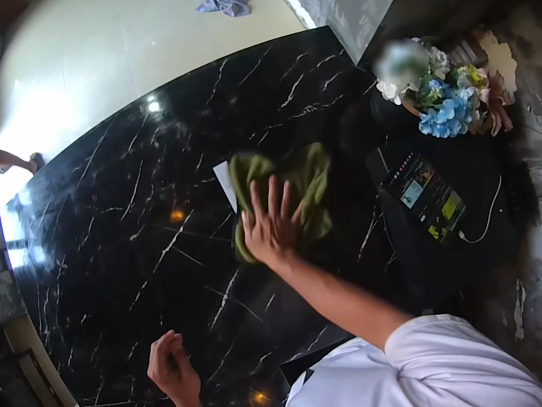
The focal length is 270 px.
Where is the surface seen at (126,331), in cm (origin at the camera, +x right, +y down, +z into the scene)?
(-38.8, 33.2, 58.2)

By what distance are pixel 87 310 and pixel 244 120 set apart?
0.670 metres

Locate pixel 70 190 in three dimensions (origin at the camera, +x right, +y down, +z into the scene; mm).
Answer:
(-571, -49, 610)

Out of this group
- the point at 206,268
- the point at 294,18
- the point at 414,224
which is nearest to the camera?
the point at 414,224

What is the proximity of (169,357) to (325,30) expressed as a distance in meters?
0.844

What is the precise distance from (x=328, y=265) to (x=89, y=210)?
24.78 inches

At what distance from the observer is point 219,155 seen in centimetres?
59.8

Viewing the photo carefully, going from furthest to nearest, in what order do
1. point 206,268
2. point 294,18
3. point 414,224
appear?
point 294,18
point 206,268
point 414,224

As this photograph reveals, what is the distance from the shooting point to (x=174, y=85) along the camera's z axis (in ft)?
2.047

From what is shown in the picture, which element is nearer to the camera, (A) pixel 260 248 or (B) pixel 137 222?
(A) pixel 260 248

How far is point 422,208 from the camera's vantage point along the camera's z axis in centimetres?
47.9

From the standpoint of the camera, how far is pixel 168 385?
0.328 metres

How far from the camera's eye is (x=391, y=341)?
29.4cm

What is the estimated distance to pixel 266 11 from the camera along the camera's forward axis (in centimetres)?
163.9

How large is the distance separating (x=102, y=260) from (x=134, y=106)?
41.2 centimetres

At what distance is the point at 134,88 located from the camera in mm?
1479

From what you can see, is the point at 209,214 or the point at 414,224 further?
the point at 209,214

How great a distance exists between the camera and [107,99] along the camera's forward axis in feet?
4.800

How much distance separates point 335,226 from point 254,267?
201mm

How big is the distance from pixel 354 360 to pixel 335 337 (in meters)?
0.170

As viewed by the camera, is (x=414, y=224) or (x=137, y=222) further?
(x=137, y=222)

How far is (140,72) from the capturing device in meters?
1.530

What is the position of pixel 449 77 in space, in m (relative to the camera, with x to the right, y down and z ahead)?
(0.378, -0.279, 0.436)
